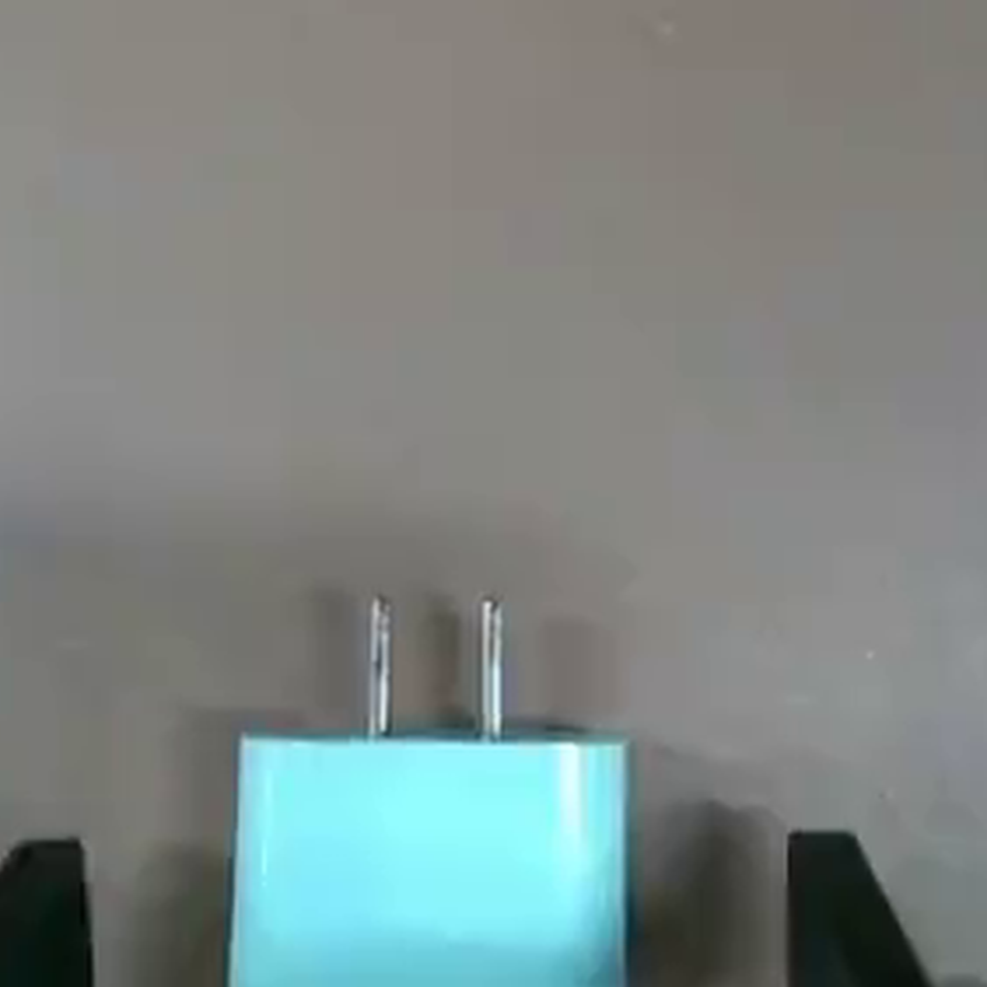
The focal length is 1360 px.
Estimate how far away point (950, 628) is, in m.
0.17
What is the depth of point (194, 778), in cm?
16.7
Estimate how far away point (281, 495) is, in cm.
17.3
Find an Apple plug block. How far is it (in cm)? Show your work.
Position in the image: (432, 971)
Edge pixels: (236, 908), (624, 908)
Size in pixels = 624 − 236 = 388 px
True size ≈ 4.1 cm
Depth = focal length × true size / size in pixels = 1360 × 4.1 / 388 = 14.4 cm
